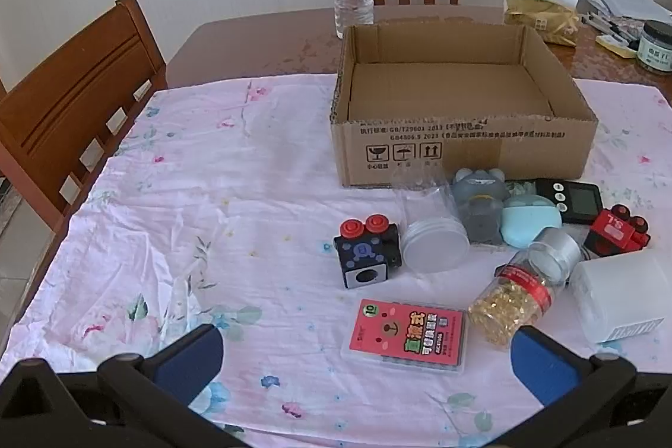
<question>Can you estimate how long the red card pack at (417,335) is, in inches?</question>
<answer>3.1 inches.</answer>
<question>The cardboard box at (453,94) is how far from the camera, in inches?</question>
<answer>20.4 inches.</answer>
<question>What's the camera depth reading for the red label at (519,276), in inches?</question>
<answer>11.5 inches.</answer>
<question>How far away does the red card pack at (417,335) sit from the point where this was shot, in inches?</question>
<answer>12.2 inches.</answer>
